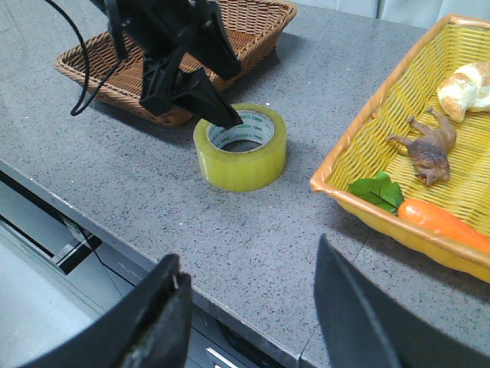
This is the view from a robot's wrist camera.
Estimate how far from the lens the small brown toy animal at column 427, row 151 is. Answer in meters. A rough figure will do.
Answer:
Around 0.41 meters.
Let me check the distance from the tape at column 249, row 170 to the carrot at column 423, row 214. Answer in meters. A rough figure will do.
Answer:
Around 0.18 meters.
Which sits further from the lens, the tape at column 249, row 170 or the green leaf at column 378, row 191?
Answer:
The tape.
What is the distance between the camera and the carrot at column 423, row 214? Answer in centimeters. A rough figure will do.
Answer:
Around 35 centimeters.
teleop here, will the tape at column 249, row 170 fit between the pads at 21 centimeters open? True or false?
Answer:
True.
